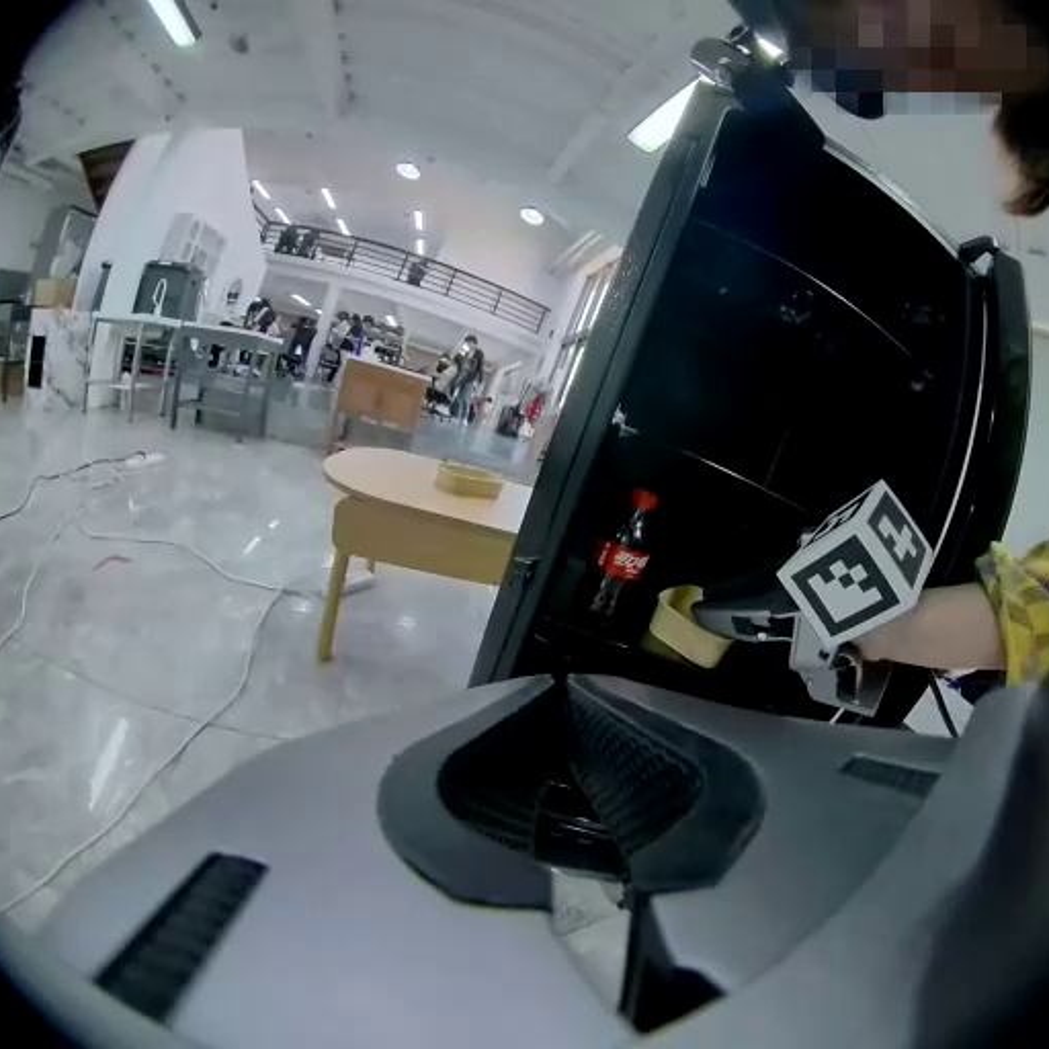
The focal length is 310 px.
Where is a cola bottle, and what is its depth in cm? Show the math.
Pixel: (619, 558)
Edges: (596, 616), (651, 493)
Span in pixels = sqrt((651 - 596)^2 + (616 - 493)^2) = 135 px
Physical span: about 15.0 cm
Depth = focal length * physical span / span in pixels = 310 * 15.0 / 135 = 34.4 cm
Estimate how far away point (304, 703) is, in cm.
46.8
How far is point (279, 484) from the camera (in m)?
1.261
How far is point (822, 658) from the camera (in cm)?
17.1
